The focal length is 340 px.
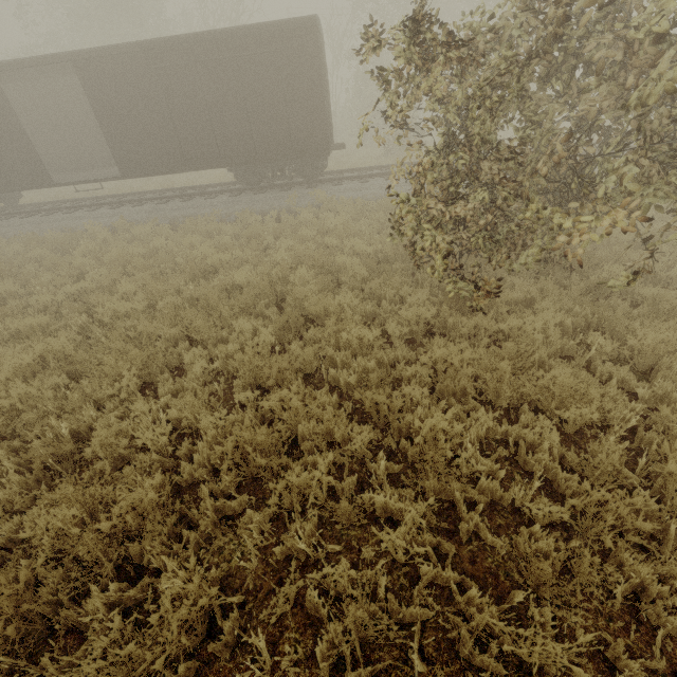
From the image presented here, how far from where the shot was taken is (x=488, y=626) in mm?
2703

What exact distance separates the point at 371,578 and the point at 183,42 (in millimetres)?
14419

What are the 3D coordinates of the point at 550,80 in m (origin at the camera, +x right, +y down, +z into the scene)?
(3.28, -3.98, 5.23)

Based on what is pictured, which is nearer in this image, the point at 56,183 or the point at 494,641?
the point at 494,641

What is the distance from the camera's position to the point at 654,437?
3.73m

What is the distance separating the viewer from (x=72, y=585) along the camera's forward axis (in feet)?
9.96

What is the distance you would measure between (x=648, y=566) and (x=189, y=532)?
4048mm

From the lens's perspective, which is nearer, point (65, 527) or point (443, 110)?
point (65, 527)

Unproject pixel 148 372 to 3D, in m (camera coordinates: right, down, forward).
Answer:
(-3.14, 0.57, 5.59)

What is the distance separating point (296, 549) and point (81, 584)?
2168mm

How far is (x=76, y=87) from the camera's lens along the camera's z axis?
45.9 feet

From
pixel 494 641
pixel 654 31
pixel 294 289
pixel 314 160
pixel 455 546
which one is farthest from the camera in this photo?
pixel 314 160

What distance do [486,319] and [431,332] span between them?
1014mm

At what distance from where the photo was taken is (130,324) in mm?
6789

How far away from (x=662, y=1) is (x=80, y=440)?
885 cm

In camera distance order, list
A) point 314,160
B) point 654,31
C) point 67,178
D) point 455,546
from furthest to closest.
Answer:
point 67,178 → point 314,160 → point 654,31 → point 455,546

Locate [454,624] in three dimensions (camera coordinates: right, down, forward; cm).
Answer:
(95, 235, 278)

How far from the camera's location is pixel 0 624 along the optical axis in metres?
2.61

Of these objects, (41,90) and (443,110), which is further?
(41,90)

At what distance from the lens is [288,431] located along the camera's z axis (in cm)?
443

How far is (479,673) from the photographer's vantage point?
90.4 inches

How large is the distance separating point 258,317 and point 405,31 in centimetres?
479

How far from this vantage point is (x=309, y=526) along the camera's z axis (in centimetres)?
320
